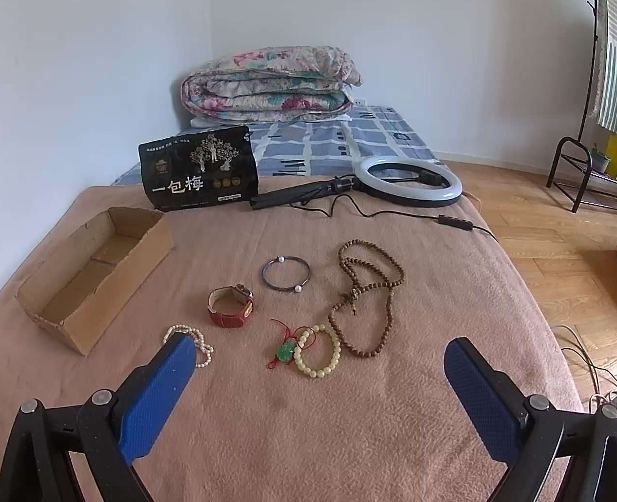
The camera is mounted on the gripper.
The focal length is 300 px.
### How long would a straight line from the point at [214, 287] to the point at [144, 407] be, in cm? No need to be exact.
Approx. 34 centimetres.

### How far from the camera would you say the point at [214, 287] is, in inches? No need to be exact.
Approx. 16 inches.

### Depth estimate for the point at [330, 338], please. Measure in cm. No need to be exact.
Approx. 33 centimetres.

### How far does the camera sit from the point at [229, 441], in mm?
Approx. 234 millimetres.

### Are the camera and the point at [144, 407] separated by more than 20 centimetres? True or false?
False.

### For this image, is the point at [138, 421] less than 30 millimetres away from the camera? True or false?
False.

